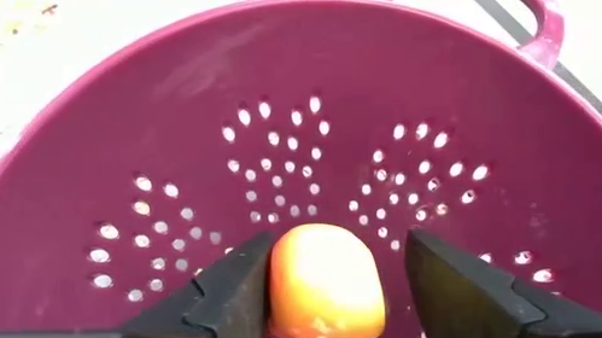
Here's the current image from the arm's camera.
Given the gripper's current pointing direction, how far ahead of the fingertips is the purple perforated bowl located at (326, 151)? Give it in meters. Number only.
0.026

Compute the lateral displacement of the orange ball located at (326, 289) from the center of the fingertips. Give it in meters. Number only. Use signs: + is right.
-0.007

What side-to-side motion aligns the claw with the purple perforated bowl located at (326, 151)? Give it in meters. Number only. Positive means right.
-0.006

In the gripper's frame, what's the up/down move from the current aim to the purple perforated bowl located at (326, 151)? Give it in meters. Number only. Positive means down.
-0.021

